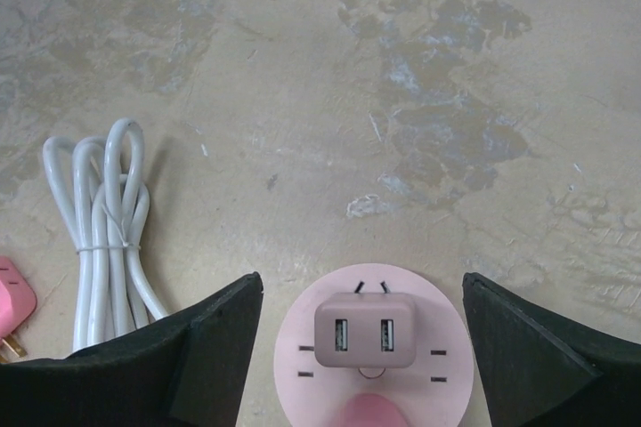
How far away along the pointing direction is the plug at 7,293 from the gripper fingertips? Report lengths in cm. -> Around 4.5 centimeters to go.
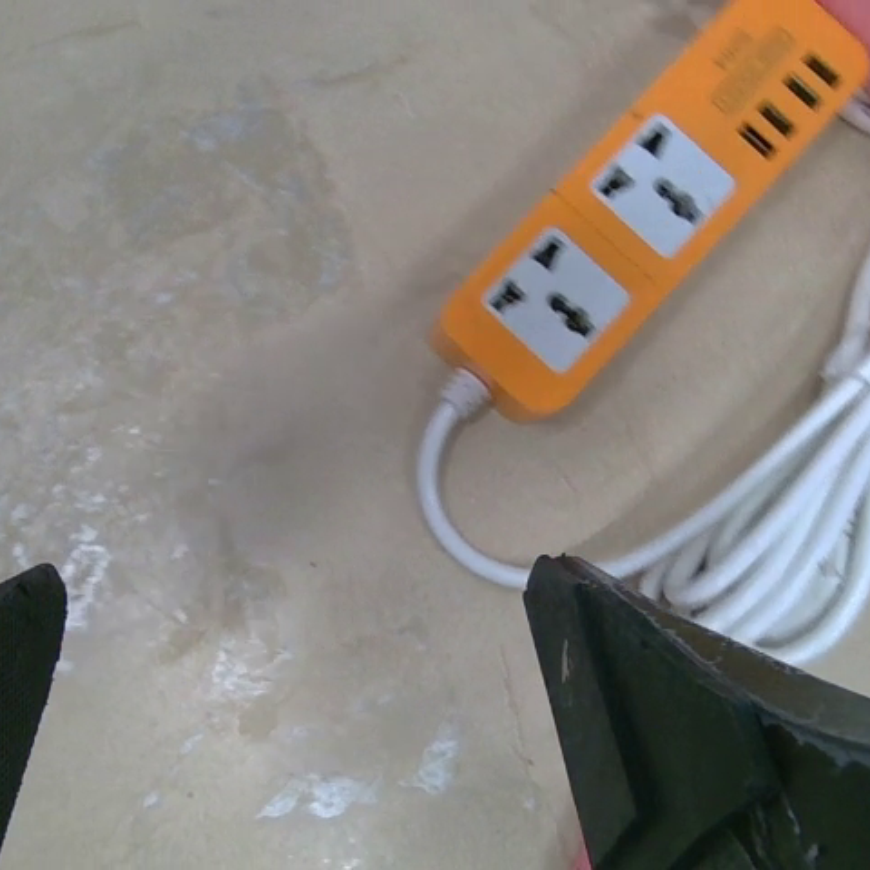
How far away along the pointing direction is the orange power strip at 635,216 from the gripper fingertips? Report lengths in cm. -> Around 13.1 centimeters to go.
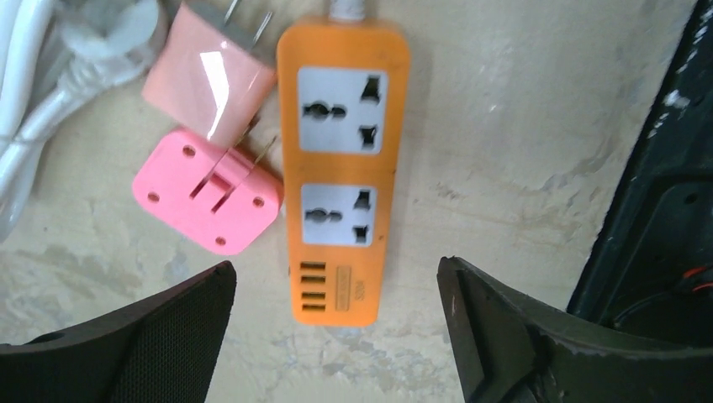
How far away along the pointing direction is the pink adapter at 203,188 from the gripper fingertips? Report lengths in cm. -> Around 4.4 centimeters to go.
